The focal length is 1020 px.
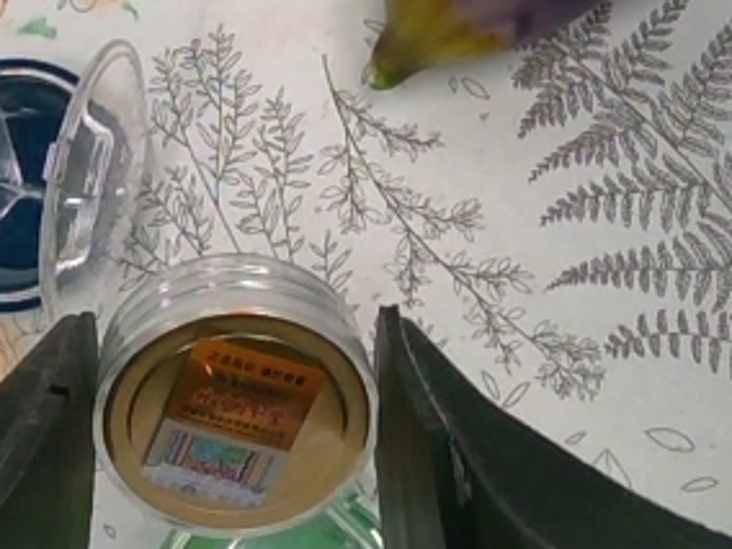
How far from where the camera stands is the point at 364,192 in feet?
0.958

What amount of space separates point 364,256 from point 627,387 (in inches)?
3.11

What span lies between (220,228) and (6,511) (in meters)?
0.217

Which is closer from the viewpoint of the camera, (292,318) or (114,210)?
(292,318)

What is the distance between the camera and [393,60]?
0.881 feet

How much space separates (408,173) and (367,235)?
0.021 meters

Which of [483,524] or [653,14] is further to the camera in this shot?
[653,14]

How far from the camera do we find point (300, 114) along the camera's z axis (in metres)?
0.295

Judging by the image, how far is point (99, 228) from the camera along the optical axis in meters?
0.278

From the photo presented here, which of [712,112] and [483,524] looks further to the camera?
[712,112]

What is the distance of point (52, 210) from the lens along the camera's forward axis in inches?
9.73

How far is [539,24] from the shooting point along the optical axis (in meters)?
0.257

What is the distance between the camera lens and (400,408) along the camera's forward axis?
0.390 ft

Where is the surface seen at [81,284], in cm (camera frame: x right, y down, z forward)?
(-7.9, 0.3, 27.4)

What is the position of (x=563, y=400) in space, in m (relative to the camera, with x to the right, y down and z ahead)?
(0.052, 0.034, 0.284)

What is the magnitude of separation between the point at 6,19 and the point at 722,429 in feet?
0.784

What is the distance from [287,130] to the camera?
0.295m

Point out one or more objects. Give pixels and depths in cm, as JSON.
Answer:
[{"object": "small round amber-topped vessel", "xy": [233, 390], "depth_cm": 13.5}]
